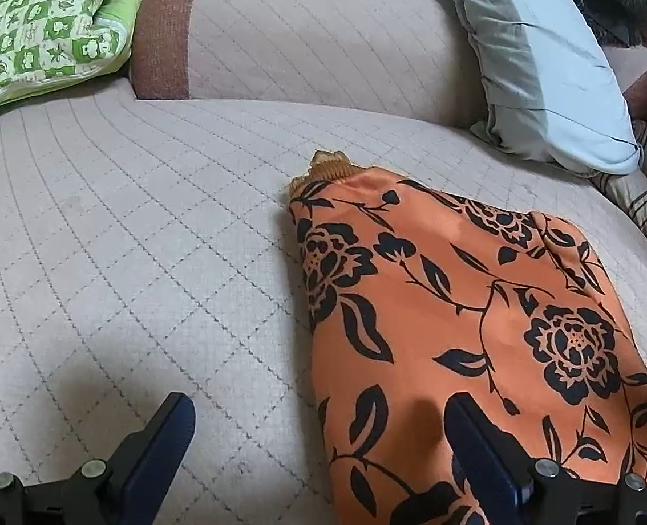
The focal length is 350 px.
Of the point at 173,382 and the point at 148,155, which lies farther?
the point at 148,155

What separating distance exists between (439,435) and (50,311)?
225mm

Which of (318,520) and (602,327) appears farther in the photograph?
(602,327)

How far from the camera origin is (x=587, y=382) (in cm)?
15.5

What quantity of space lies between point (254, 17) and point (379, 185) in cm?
34.4

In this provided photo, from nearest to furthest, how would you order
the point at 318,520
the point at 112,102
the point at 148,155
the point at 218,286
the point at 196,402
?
the point at 318,520 < the point at 196,402 < the point at 218,286 < the point at 148,155 < the point at 112,102

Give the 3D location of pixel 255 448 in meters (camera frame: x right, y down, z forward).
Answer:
(-0.032, 0.087, 0.146)

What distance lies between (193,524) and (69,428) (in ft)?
0.26

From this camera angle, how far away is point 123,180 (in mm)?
266

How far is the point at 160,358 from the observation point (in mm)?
168

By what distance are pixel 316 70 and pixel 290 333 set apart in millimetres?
394

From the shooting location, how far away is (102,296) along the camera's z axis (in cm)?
18.6

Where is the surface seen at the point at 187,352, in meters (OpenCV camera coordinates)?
(-0.073, 0.047, 0.174)

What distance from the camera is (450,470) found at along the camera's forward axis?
106 millimetres

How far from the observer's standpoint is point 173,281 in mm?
204

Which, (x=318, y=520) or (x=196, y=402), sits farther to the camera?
(x=196, y=402)

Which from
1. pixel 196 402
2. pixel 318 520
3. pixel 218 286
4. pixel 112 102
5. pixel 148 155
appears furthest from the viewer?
pixel 112 102

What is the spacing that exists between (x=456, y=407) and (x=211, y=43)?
492mm

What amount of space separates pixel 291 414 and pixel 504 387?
0.350ft

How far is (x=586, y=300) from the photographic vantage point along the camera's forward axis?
0.20 meters

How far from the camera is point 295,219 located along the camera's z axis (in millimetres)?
234

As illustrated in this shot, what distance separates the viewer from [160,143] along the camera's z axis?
0.32m

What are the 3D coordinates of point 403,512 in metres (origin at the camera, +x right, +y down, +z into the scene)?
(0.029, 0.087, 0.098)
